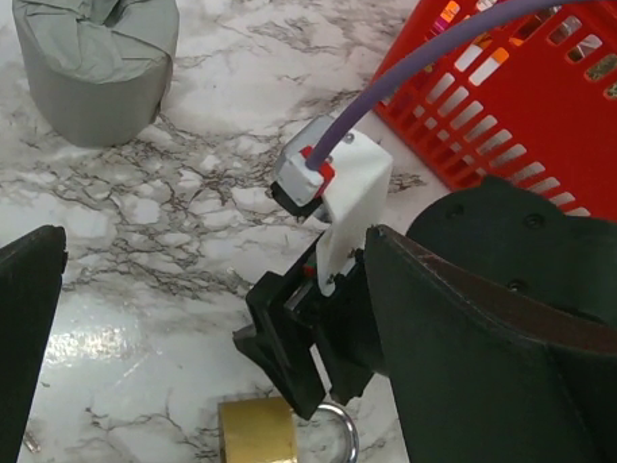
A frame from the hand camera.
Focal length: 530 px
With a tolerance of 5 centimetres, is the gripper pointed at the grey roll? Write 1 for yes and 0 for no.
0
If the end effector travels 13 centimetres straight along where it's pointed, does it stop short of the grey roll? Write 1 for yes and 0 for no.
1
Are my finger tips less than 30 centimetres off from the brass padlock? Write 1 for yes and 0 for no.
1
